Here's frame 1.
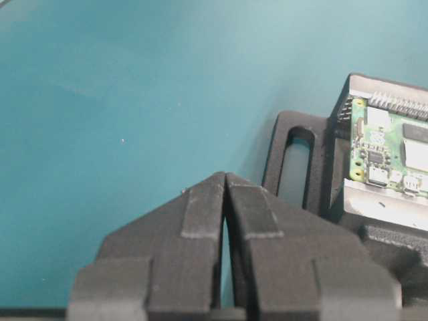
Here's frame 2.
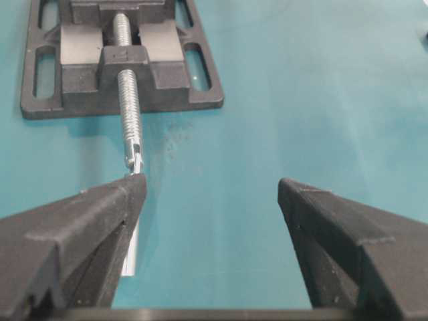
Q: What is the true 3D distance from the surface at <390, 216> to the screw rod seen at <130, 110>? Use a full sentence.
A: The surface at <390, 216> and the screw rod seen at <130, 110> sit about 22.2 cm from each other.
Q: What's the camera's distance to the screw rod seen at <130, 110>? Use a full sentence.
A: The distance between the lens and the screw rod seen at <130, 110> is 30.3 cm.
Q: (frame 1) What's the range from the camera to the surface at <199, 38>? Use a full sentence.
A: Seen from the camera, the surface at <199, 38> lies at a depth of 33.9 cm.
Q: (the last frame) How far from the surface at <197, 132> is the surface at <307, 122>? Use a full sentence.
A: The surface at <307, 122> and the surface at <197, 132> are 10.2 cm apart.
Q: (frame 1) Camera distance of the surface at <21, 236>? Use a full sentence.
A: The image puts the surface at <21, 236> at a depth of 9.2 cm.
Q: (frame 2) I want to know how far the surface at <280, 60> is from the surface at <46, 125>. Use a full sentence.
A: The segment joining the surface at <280, 60> and the surface at <46, 125> has a length of 23.5 cm.
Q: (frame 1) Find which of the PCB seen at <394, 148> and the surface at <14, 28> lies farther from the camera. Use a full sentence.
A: Seen from the camera, of the PCB seen at <394, 148> and the surface at <14, 28> the further one is the surface at <14, 28>.
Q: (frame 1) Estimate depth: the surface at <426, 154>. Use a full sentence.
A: The surface at <426, 154> lies at roughly 21.1 cm from the camera.
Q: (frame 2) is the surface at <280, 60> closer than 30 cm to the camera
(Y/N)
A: N
